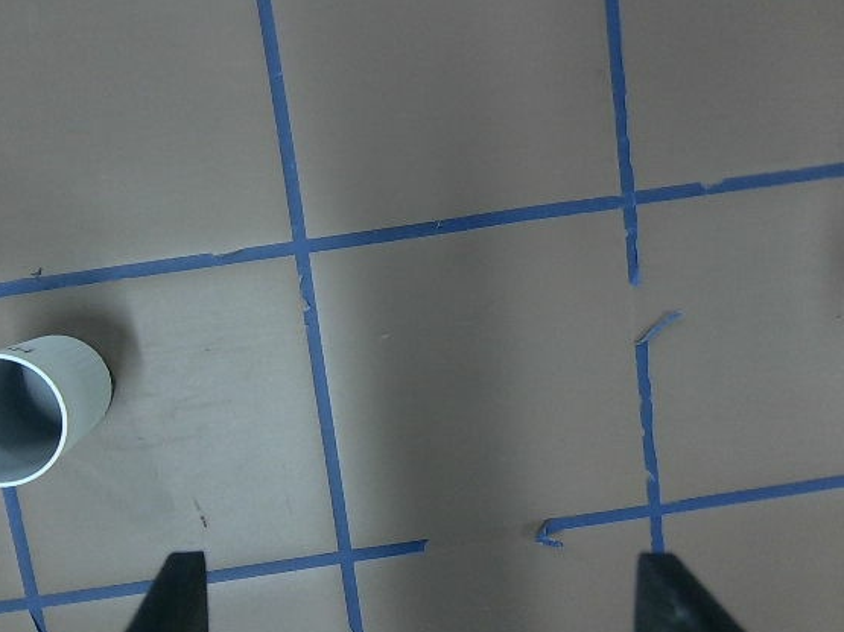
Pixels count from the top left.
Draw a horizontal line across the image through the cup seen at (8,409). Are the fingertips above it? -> No.
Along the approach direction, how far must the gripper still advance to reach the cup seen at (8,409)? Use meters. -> 0.341 m.
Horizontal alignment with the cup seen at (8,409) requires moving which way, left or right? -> Left for the cup seen at (8,409).
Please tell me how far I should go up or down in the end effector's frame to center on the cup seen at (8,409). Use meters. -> You'd move 0.048 m down.
